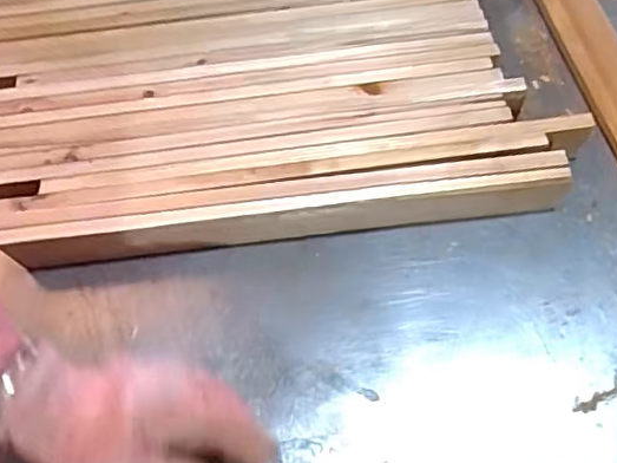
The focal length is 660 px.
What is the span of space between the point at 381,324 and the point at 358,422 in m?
0.087

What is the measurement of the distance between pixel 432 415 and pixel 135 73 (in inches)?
16.89

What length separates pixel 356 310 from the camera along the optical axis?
59.5 centimetres

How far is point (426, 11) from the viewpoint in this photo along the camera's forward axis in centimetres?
65.8

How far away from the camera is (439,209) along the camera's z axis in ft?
1.970

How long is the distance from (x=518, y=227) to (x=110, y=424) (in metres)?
0.394

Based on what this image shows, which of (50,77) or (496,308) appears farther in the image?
(50,77)

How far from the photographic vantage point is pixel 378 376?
56.9 centimetres

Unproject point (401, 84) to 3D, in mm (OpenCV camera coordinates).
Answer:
(89, -140, 625)

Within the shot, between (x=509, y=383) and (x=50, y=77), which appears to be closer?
(x=509, y=383)

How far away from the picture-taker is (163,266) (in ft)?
2.106

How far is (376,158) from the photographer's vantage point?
1.935 feet

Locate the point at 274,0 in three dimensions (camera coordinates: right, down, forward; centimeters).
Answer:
(-3.5, -23.6, 67.5)

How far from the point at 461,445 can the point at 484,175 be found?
23.0 centimetres

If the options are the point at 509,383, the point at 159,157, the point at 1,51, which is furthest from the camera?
the point at 1,51

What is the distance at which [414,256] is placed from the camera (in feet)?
2.000

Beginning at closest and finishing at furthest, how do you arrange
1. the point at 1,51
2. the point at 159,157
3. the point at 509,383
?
the point at 509,383 < the point at 159,157 < the point at 1,51

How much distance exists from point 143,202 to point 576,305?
1.290ft

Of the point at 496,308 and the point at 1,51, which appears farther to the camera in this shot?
the point at 1,51

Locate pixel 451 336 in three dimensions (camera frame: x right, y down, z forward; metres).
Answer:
(0.126, 0.092, 0.578)

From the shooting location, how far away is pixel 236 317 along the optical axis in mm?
607

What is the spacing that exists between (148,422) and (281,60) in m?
0.372

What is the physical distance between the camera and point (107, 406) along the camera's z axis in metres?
0.415
